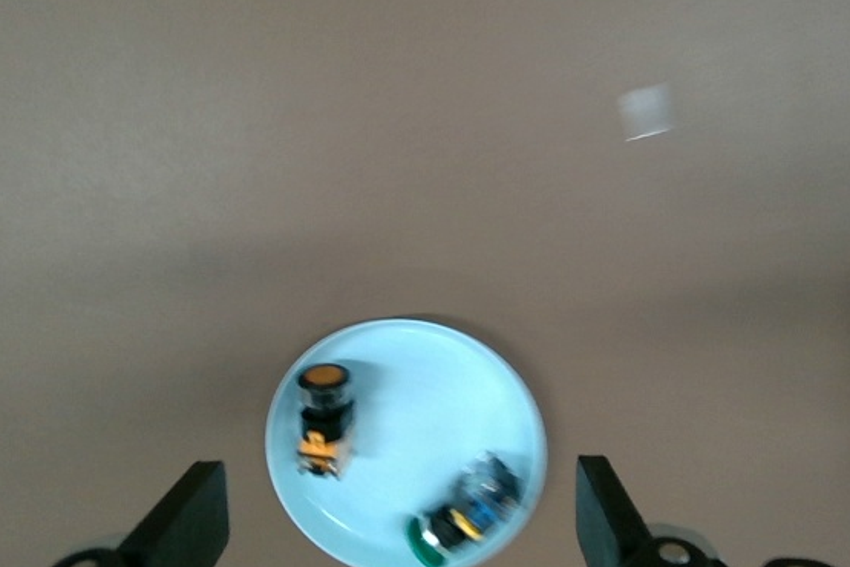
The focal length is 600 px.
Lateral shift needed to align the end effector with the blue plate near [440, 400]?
0.8 centimeters to the right.
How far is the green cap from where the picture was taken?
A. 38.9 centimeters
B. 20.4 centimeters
A. 38.9 centimeters
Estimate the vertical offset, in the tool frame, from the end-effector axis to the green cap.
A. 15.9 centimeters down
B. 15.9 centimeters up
A. 15.9 centimeters down
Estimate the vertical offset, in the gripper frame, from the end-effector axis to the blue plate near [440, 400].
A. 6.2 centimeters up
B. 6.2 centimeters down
B. 6.2 centimeters down
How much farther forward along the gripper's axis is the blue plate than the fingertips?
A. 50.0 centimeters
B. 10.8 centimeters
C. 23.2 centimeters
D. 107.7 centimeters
C. 23.2 centimeters
